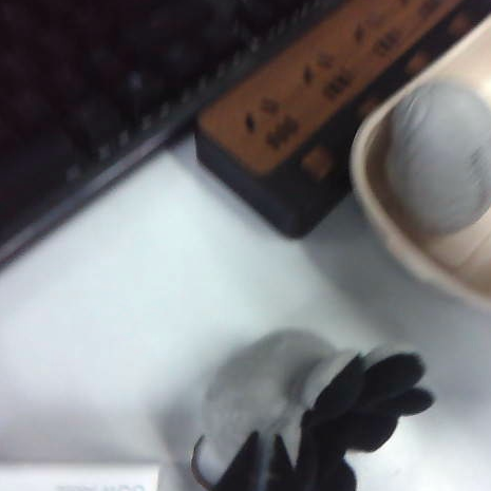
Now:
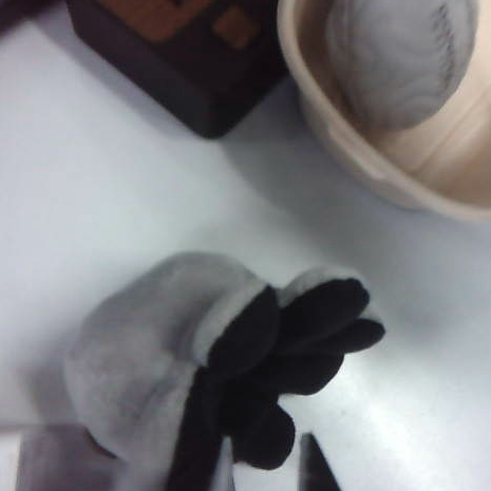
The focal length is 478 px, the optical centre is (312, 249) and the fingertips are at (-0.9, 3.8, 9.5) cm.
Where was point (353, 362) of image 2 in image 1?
[405, 426]
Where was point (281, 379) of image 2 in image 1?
[350, 433]
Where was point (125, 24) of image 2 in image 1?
[237, 164]
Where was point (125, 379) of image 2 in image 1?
[251, 416]
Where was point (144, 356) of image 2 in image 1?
[265, 400]
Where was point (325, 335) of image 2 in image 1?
[390, 397]
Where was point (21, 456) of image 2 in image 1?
[158, 481]
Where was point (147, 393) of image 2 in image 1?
[268, 427]
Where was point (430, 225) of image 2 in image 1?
[471, 315]
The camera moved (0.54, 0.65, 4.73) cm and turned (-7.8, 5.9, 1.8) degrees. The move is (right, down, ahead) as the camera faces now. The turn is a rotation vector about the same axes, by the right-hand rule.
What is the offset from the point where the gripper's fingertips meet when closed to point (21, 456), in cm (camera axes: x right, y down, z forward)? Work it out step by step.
Match in image 1: (158, 481)
Lens distortion: small
Without the rotation = (158, 481) rotated by (7.8, -5.9, -1.8) degrees = (118, 417)
Shift in x = 118 - 21 = 97 px
Pixels from centre = 118 - 312 = -194 px
Depth = (focal length * move right - pixels from centre * move ahead) / shift = (478 * 0.54 - (-194) * 4.73) / 97 = (258.12 - (-917.62)) / 97 = 1175.74 / 97 = 12.1 cm
Right of the camera = (x - centre x) * depth / focal length = (21 - 312) * 12.1 / 478 = -7.4 cm
Down from the camera = (y - centre y) * depth / focal length = (456 - 249) * 12.1 / 478 = 5.2 cm
Offset = (right, down, depth) - fingertips = (-7.4, 5.2, 12.1) - (-0.9, 3.8, 9.5) = (-6.5, 1.4, 2.6) cm
If I closed now, would that point be between the fingertips? no
